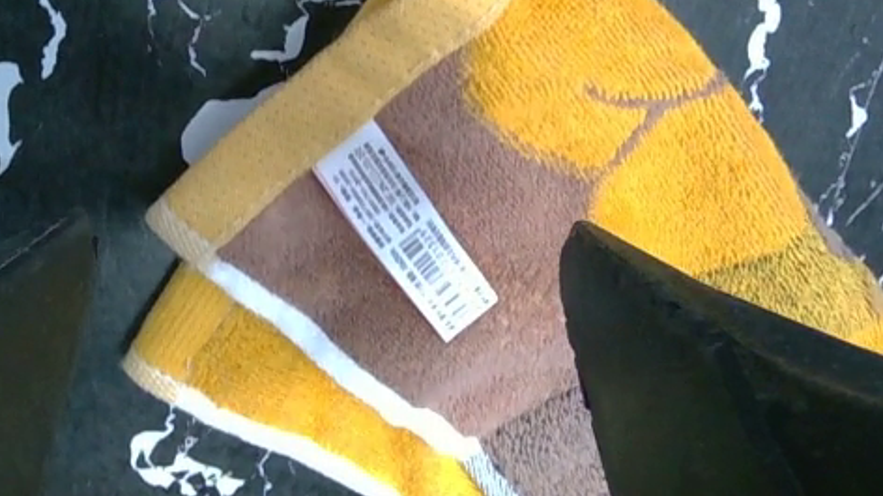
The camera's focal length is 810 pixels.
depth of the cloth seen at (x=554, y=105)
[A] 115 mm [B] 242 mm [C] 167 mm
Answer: [C] 167 mm
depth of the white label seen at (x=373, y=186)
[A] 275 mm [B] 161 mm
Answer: [B] 161 mm
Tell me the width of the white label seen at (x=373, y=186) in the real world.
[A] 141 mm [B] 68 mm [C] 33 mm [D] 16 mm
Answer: [D] 16 mm
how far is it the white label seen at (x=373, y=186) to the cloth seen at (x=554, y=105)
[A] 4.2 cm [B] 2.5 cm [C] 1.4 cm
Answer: [A] 4.2 cm
